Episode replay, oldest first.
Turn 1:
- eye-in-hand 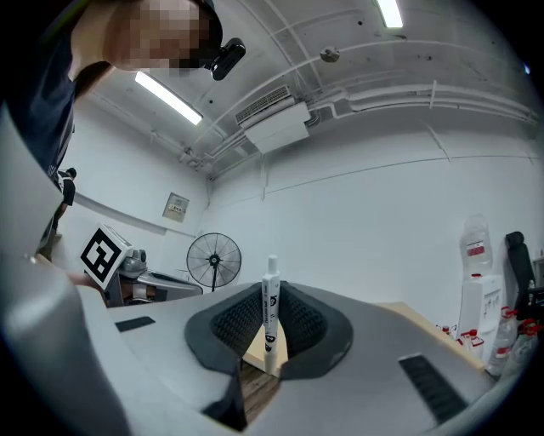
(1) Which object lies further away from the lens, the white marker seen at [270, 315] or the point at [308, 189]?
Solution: the point at [308, 189]
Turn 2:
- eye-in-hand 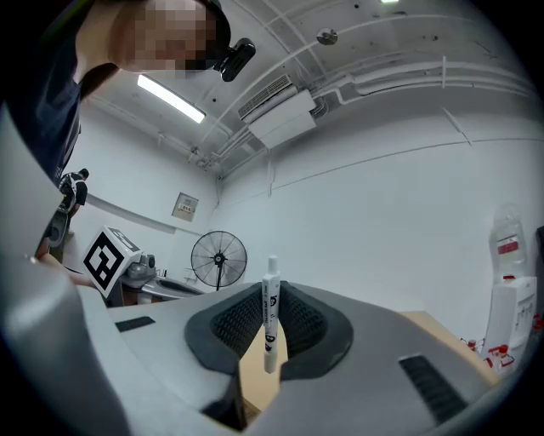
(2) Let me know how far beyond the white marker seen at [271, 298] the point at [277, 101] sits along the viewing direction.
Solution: approximately 1.16 metres
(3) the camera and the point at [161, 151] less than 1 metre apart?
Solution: nope
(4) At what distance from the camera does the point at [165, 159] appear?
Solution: approximately 2.10 metres
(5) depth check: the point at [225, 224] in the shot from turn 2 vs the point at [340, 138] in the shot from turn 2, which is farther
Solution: the point at [225, 224] in the shot from turn 2
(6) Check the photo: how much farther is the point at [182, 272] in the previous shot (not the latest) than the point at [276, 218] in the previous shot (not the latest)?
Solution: approximately 0.52 metres
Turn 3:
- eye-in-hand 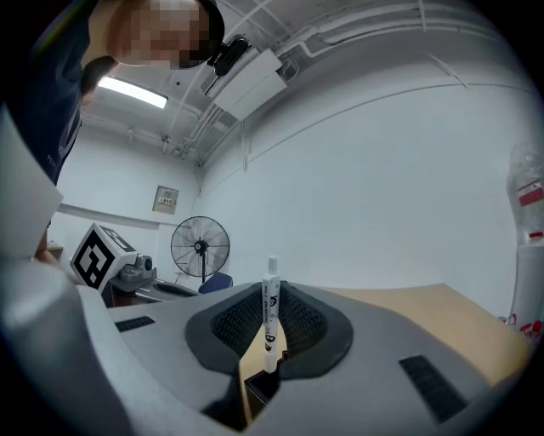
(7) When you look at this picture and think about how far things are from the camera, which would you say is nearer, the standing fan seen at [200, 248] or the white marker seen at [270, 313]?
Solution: the white marker
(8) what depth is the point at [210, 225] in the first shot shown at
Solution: approximately 2.52 metres
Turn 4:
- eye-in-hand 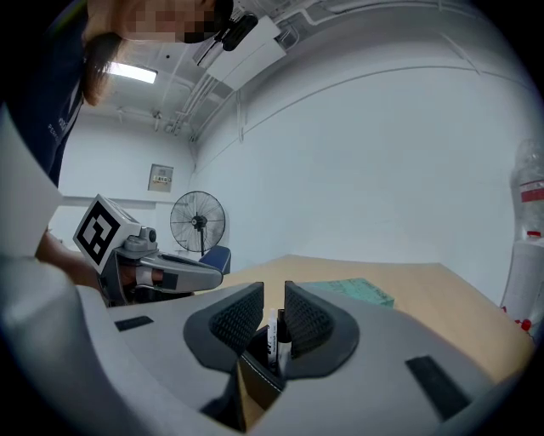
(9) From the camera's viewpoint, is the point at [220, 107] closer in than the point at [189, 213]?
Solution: nope
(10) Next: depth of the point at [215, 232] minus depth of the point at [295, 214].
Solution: approximately 0.56 metres
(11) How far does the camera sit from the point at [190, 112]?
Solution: approximately 1.69 metres
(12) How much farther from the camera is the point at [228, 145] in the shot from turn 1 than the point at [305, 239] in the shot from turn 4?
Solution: 1.25 metres
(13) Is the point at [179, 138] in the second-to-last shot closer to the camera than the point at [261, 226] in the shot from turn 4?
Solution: nope
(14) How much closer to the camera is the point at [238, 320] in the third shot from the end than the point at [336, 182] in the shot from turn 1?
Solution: 1.29 metres
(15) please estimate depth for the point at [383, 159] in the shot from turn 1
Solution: approximately 1.11 metres
